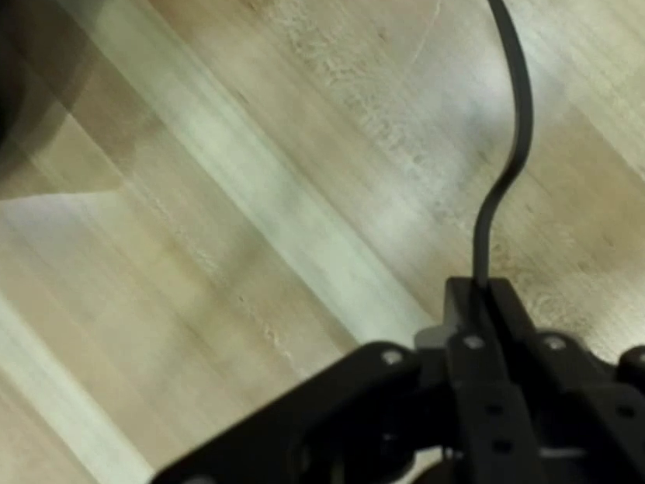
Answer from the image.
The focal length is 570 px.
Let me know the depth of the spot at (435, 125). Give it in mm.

around 181mm

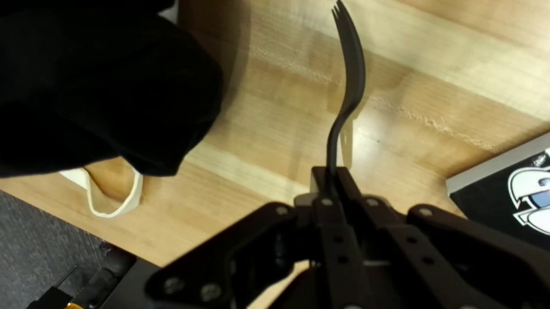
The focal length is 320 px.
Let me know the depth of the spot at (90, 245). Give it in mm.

around 2660mm

